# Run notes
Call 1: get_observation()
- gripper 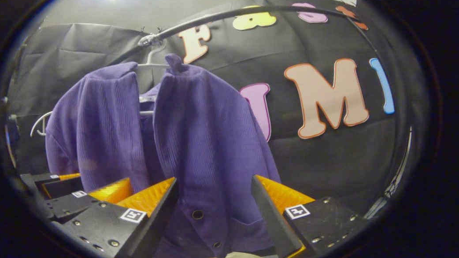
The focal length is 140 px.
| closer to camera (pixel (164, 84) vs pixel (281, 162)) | pixel (164, 84) |
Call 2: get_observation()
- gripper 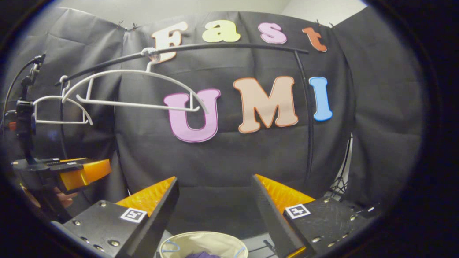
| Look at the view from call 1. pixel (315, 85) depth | 43.4 cm |
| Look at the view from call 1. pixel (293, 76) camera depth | 45.6 cm |
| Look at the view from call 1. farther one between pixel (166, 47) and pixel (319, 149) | pixel (166, 47) |
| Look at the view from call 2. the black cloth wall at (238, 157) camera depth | 74.9 cm |
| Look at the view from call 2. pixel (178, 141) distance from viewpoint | 72.7 cm |
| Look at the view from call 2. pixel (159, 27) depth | 71.0 cm |
